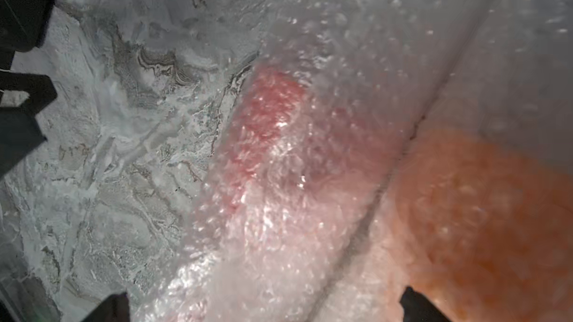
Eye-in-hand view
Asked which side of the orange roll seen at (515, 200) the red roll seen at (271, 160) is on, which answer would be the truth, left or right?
Left
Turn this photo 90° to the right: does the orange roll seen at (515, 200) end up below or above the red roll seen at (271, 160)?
Below
